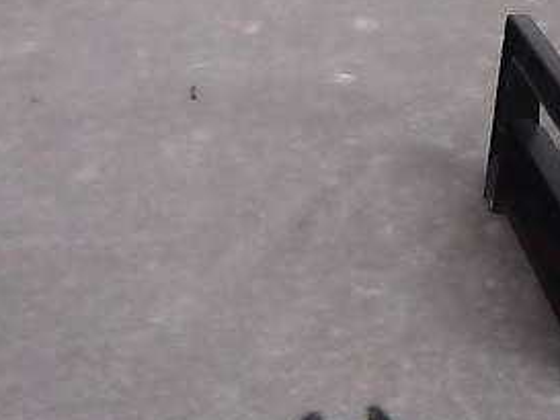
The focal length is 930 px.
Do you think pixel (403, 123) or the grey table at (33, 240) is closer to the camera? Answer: The grey table at (33, 240) is nearer the lens.
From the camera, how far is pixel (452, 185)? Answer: Pixel (452, 185) sits about 38.8 cm away.
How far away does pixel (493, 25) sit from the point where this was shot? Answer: Around 53.1 cm.
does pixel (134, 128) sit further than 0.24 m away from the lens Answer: yep
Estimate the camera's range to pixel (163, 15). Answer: Roughly 55.5 cm.
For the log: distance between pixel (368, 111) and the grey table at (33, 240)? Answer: I get 16.9 cm.
